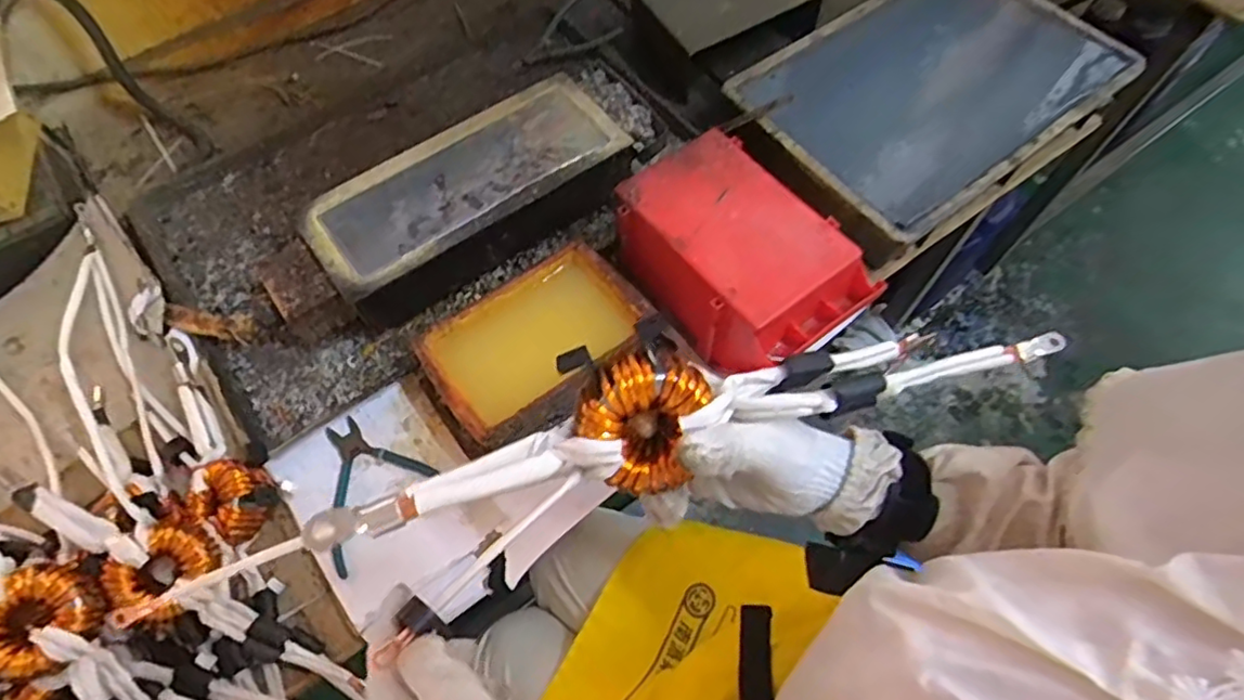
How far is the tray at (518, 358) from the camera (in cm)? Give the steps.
Edge pixels: (442, 404), (635, 288)
True size ~ 22.8 cm
Apparent size = sqrt((635 - 442)**2 + (404 - 288)**2) = 225 px
Focal length ~ 650 px
Depth = focal length * true size / apparent size = 650 * 22.8 / 225 = 65.9 cm
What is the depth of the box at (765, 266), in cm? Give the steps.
Edge pixels: (657, 162), (819, 347)
True size ~ 24.4 cm
Apparent size = sqrt((819 - 657)**2 + (347 - 162)**2) = 246 px
Depth = focal length * true size / apparent size = 650 * 24.4 / 246 = 64.5 cm
